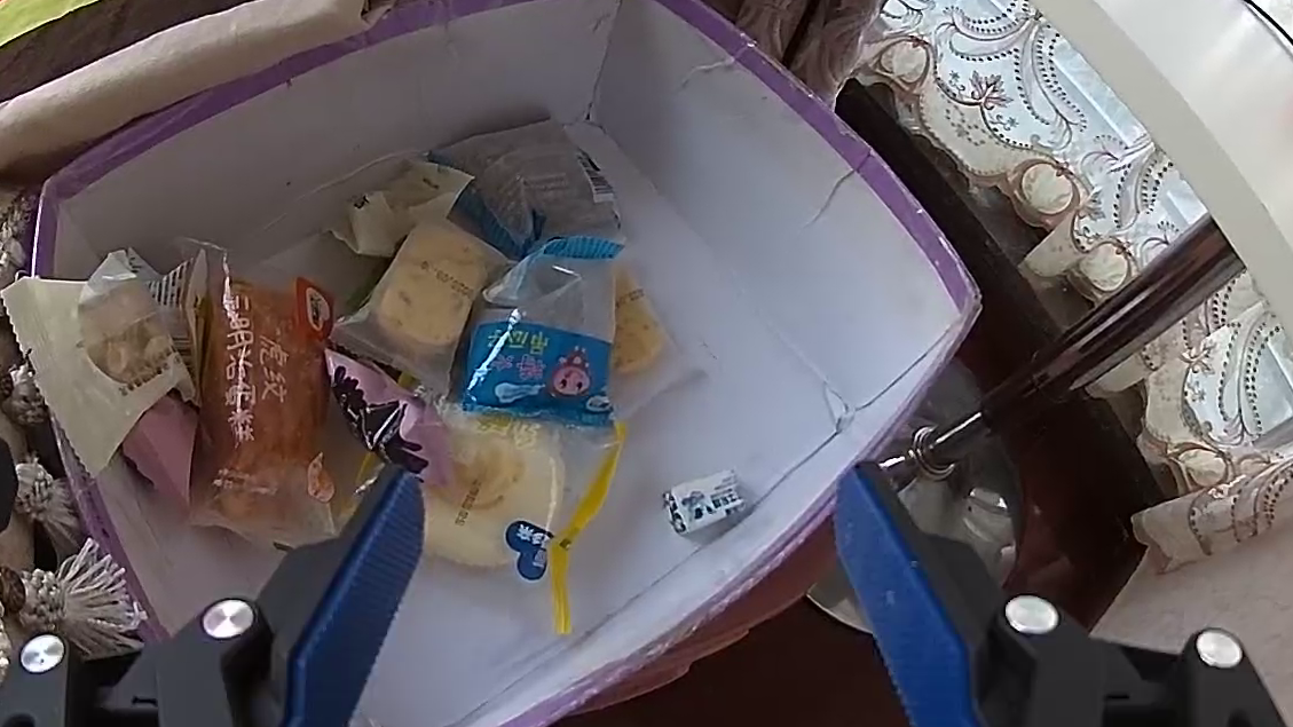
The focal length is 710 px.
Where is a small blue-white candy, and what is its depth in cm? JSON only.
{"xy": [704, 502], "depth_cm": 30.4}
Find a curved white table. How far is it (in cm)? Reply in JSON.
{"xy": [1151, 26], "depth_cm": 18.6}
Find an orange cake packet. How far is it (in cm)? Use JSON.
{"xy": [263, 404], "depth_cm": 22.8}
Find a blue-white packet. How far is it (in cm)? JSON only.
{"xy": [538, 364], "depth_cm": 28.8}
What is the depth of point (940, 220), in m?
1.046
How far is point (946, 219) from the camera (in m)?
1.030
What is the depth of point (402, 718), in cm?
23.7
